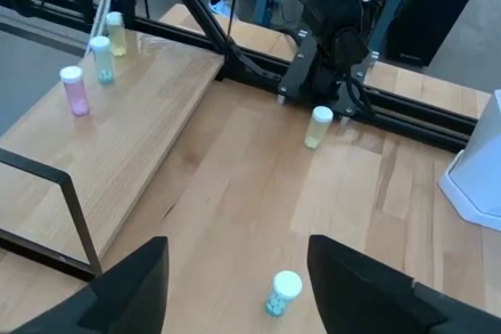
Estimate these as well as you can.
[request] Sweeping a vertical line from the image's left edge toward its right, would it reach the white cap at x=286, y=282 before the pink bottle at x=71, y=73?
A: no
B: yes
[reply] A
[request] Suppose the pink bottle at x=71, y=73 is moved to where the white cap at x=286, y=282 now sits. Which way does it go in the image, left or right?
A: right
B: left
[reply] A
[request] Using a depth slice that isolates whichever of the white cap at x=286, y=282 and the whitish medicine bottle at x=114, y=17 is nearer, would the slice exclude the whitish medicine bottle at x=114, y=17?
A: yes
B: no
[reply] A
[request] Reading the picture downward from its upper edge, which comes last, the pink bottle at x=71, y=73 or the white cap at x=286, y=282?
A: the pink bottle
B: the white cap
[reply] B
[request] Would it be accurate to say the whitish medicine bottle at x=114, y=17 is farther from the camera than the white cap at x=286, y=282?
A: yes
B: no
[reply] A
